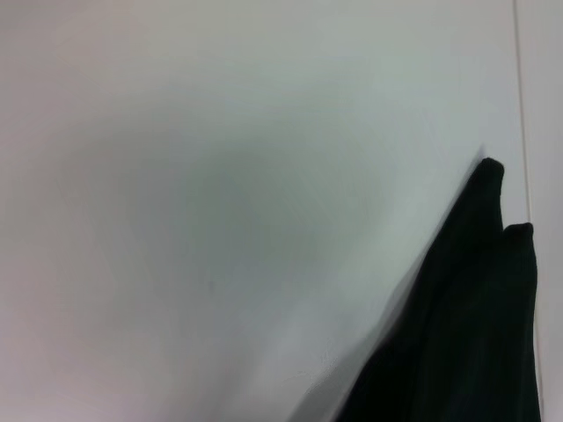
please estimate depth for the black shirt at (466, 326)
About 24.5cm from the camera.
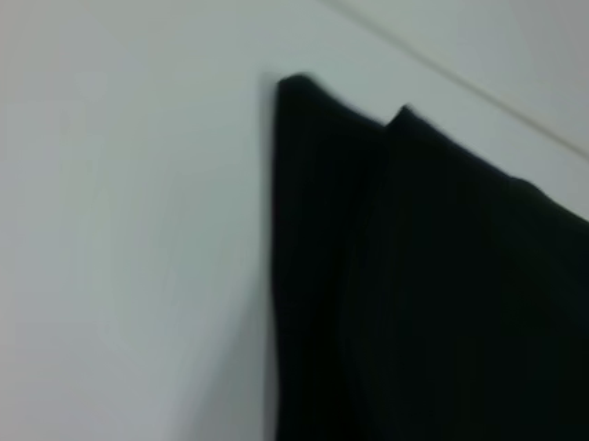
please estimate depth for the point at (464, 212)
About 30.4cm from the camera.
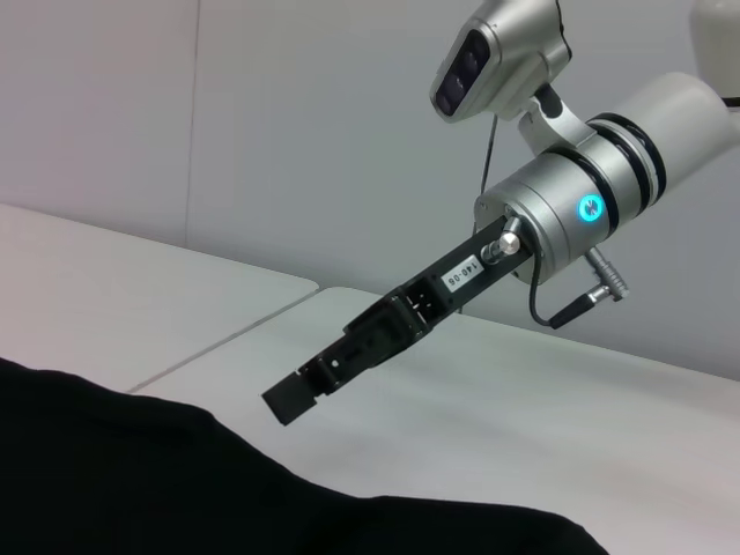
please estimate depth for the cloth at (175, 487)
About 39.7cm from the camera.
